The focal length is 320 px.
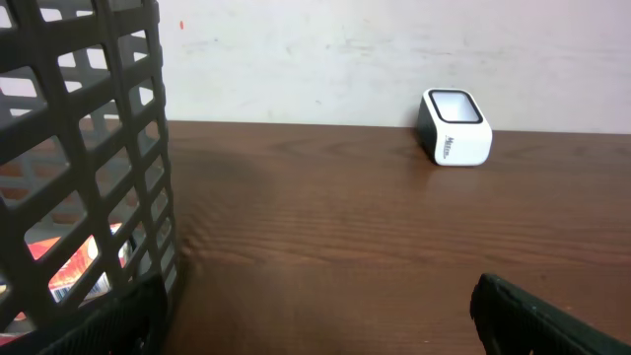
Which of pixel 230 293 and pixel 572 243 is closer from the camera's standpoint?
pixel 230 293

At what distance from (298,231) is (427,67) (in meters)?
0.374

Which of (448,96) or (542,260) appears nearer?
(542,260)

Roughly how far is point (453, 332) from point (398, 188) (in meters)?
0.203

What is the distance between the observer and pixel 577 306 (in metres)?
0.286

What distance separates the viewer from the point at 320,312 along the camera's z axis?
0.267 metres

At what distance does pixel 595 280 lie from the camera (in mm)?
311

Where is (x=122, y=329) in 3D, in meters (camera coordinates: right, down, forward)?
(-0.046, 0.036, 0.075)

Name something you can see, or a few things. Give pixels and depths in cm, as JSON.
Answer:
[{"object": "pale wall", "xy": [325, 49], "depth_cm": 52.3}]

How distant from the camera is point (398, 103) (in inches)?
22.55

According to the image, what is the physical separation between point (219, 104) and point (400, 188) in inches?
13.79

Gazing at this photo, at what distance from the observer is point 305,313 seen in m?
0.267

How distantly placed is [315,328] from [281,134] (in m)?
0.358

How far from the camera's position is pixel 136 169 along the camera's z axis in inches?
6.98

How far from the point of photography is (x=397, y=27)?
506mm

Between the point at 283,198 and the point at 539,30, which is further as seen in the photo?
the point at 539,30

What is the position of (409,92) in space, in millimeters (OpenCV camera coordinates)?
(162, -152, 563)

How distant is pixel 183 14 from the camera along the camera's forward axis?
0.497 m
